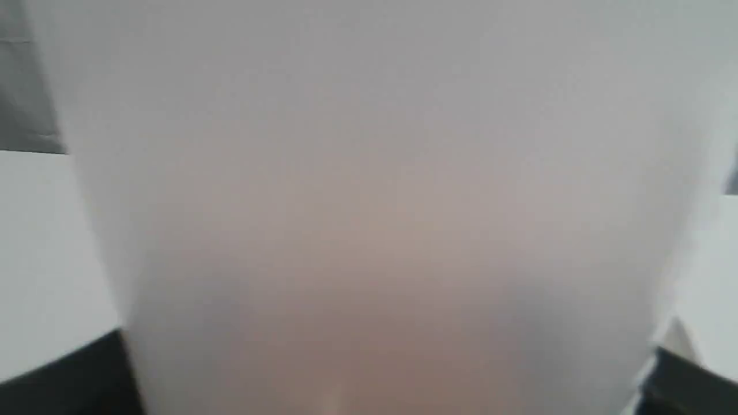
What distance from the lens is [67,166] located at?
53.0 centimetres

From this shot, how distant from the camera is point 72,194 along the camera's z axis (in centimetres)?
47.0

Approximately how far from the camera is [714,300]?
1.165 ft

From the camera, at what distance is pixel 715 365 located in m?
0.297

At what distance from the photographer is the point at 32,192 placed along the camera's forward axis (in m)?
0.469

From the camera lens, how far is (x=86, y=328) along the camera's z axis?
0.306m

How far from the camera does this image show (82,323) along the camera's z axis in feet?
1.020

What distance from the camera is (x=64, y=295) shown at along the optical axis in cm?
33.4
